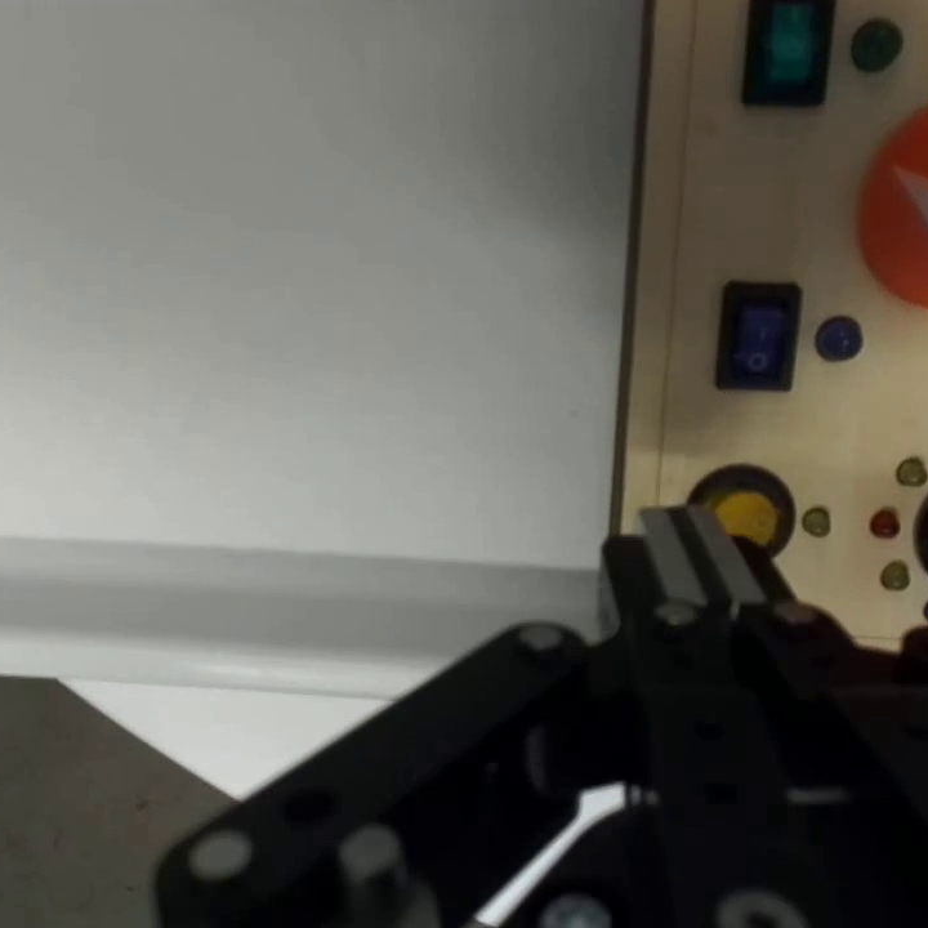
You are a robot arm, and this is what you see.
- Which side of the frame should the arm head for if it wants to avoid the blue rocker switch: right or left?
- Left.
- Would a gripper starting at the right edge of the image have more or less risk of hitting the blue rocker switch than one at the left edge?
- More.
